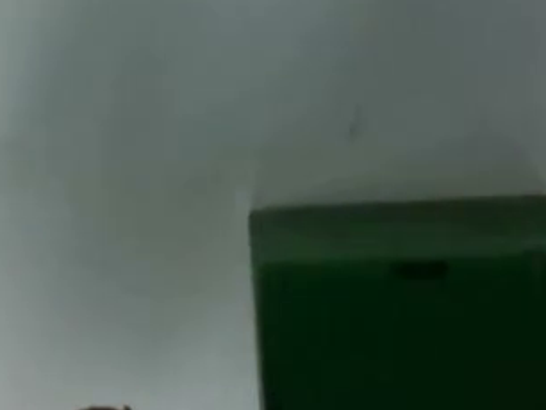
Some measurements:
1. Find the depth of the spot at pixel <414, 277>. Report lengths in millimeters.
127 millimeters.
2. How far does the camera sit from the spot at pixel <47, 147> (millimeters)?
173 millimeters.
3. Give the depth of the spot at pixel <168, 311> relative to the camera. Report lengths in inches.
7.0 inches.
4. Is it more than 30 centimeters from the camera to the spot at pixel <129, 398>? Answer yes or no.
No.
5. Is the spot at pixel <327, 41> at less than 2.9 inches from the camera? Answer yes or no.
No.
